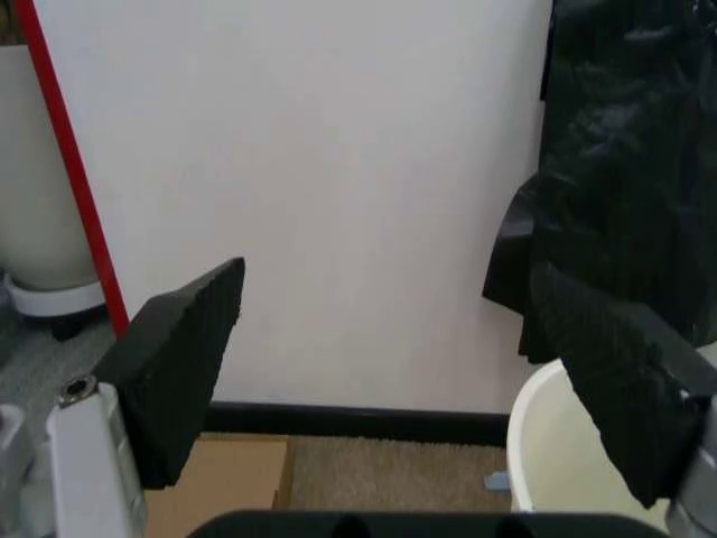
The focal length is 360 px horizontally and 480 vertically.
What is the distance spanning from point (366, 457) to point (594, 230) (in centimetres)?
38.6

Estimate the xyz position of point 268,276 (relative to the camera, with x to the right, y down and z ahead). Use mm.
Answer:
(-124, 6, 497)

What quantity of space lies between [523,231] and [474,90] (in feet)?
0.450

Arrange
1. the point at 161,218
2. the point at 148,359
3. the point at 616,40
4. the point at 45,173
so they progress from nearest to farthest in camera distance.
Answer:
the point at 148,359, the point at 616,40, the point at 161,218, the point at 45,173

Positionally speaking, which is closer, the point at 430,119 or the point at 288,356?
the point at 430,119

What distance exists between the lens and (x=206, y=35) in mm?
405

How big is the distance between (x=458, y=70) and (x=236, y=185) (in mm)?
283

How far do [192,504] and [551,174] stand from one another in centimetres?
53.0

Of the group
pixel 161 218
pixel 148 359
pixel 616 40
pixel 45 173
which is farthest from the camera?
pixel 45 173

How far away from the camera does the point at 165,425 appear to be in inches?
3.15

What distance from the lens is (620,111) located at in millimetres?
368

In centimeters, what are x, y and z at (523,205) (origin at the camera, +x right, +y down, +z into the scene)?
(19.3, -5.7, 42.8)

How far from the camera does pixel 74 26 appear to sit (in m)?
0.416

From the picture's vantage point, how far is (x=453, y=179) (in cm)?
42.8

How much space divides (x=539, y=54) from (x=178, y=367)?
416 millimetres

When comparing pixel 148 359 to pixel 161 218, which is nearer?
pixel 148 359

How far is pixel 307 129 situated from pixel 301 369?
0.261 m

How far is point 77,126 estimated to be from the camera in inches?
18.00

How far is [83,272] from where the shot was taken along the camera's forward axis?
2.538 ft

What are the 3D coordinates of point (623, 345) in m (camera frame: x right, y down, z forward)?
(0.060, 0.013, 0.083)

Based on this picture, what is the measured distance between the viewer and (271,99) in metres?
0.421

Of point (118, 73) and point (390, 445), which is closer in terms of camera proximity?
point (118, 73)

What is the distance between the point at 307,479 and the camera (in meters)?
0.554
